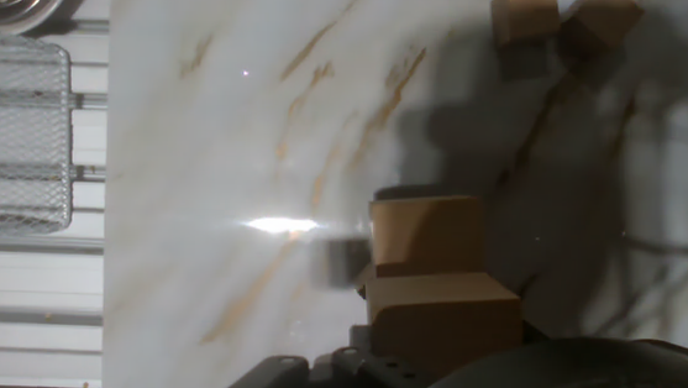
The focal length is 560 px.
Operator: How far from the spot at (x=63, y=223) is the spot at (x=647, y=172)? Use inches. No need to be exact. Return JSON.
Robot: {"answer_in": 14}
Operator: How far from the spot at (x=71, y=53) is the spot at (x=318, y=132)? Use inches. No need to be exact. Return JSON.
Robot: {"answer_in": 6}
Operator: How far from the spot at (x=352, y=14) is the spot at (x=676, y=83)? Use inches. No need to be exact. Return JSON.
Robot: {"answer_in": 8}
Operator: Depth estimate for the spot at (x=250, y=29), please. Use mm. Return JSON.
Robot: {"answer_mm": 350}
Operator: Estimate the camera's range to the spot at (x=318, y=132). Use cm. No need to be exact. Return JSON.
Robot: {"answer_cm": 35}
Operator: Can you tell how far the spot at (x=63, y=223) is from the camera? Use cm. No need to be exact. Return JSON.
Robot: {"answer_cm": 35}
